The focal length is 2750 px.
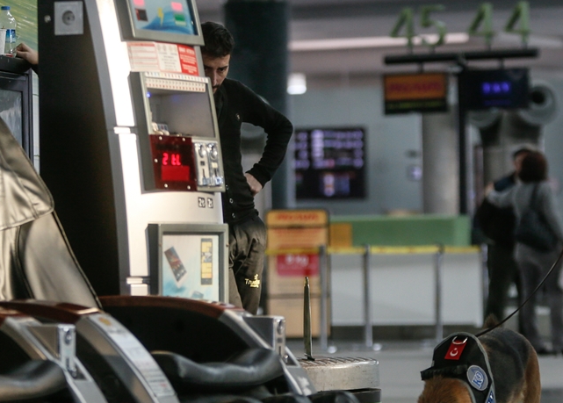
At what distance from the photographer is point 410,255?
25.1 metres

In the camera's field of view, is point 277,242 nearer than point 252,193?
No

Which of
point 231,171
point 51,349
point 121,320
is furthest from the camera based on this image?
point 231,171

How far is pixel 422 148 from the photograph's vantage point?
48.0 meters

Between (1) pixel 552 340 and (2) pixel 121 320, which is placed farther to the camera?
(1) pixel 552 340

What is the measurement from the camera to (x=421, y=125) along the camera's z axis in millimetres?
48680

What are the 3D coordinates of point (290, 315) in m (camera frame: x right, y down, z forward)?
(0.08, 1.02, 24.48)

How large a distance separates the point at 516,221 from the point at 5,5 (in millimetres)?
9282

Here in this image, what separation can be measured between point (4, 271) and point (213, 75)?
10.5ft

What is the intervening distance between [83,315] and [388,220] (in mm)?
21604

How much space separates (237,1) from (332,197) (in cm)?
2061

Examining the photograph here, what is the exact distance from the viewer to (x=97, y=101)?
8.44m

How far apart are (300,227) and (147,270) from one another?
16111mm

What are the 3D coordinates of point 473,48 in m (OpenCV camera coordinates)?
(2.98, -2.37, 42.64)

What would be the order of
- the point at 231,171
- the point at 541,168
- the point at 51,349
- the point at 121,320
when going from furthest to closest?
the point at 541,168 > the point at 231,171 > the point at 121,320 > the point at 51,349

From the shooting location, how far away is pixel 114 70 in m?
8.40

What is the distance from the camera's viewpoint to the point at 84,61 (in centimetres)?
848

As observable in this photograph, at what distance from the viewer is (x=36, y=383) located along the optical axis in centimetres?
535

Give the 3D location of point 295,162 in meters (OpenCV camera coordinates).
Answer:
(0.25, -0.70, 49.66)

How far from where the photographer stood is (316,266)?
24.8 meters

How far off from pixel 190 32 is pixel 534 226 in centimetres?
1091

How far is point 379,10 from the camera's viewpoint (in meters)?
34.5

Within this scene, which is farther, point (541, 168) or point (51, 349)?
point (541, 168)
